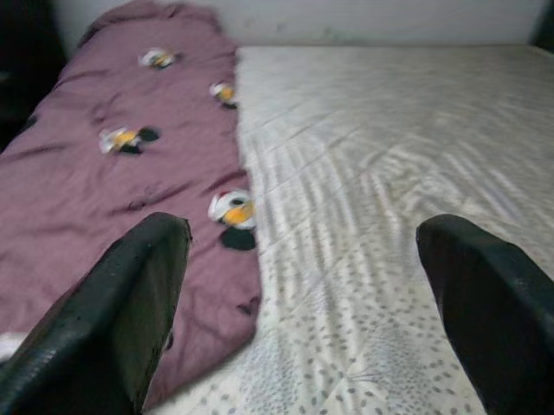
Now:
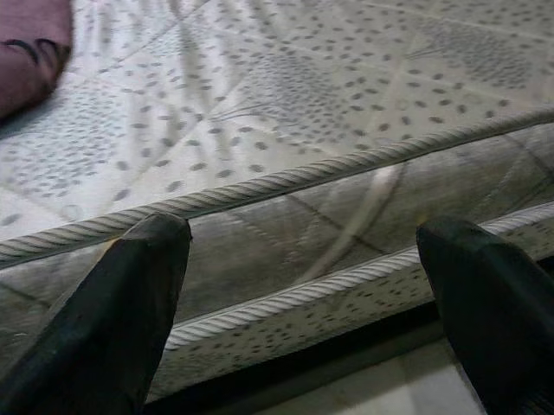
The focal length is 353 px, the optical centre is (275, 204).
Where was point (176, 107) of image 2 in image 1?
[327, 364]
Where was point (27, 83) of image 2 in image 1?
[249, 335]
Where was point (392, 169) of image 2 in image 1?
out of view
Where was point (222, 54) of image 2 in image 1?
[352, 317]
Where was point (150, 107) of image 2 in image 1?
[312, 361]
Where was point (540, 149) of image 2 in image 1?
out of view
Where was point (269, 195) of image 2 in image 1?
out of view
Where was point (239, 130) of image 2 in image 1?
[365, 394]
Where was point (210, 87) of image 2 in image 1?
[346, 350]
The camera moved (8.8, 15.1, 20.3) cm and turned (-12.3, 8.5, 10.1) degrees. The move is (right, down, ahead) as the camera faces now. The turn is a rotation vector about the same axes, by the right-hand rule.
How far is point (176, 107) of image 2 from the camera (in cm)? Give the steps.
Same point in image 1: (327, 364)
Lens distortion: small
Without the rotation = (327, 364) rotated by (12.3, -8.5, -10.1) degrees = (291, 272)
Parallax in y = 272 - 107 = 165 px
Pixels from centre = 272 - 204 = 68 px
Depth = (focal length × move down - pixels from centre × move ahead) / parallax = (353 × 15.1 - 68 × 20.3) / 165 = (5330.3 - 1380.4) / 165 = 3949.9 / 165 = 23.9 cm
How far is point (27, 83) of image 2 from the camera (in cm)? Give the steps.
Same point in image 1: (249, 335)
Lens distortion: small
Without the rotation = (249, 335) rotated by (12.3, -8.5, -10.1) degrees = (215, 263)
Parallax in x = 215 - 27 = 188 px
Pixels from centre = 215 - 275 = -60 px
Depth = (focal length × move right - pixels from centre × move ahead) / parallax = (353 × 8.8 - (-60) × 20.3) / 188 = (3106.4 - (-1218)) / 188 = 4324.4 / 188 = 23.0 cm
